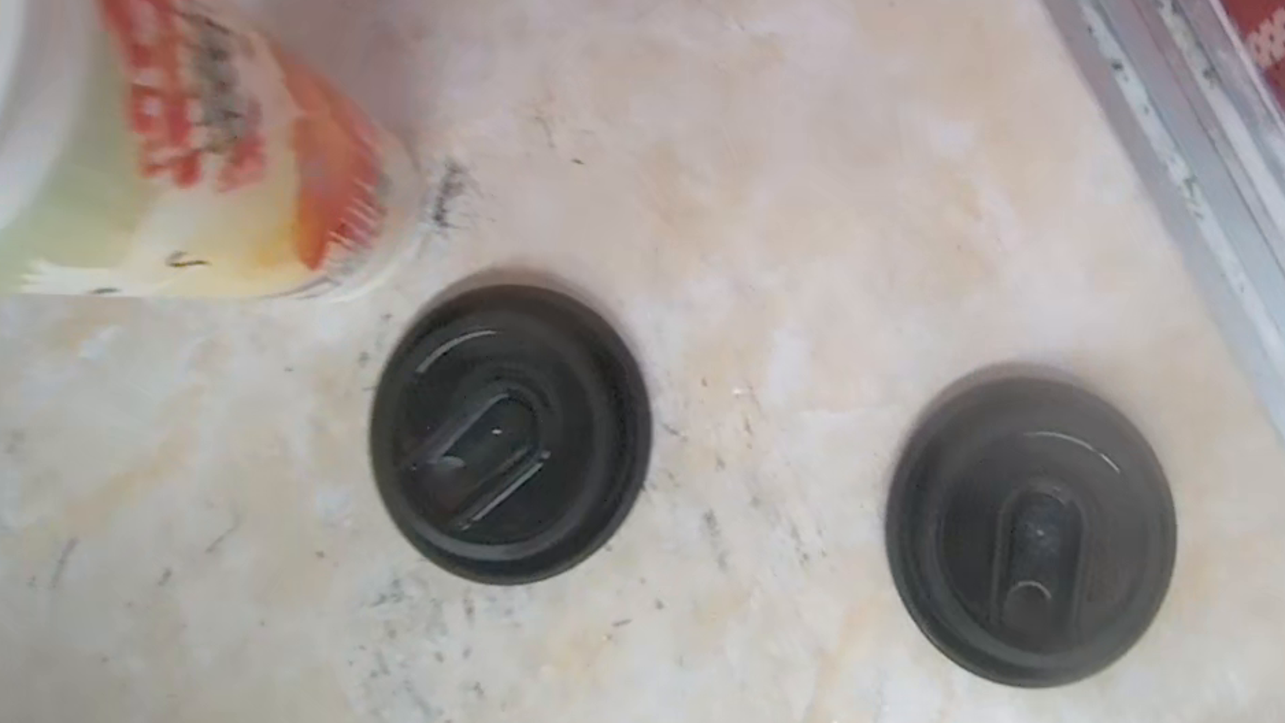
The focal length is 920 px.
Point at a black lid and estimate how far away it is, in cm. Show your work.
Position in the image: (514, 396)
Opposite edges: (393, 356), (625, 511)
Apparent size = sqrt((625 - 393)**2 + (511 - 356)**2) = 279 px
Real size ~ 8.6 cm
Depth = focal length * real size / apparent size = 920 * 8.6 / 279 = 28.4 cm
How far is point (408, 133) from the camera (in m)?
0.311
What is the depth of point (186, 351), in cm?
31.0
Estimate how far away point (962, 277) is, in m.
0.305
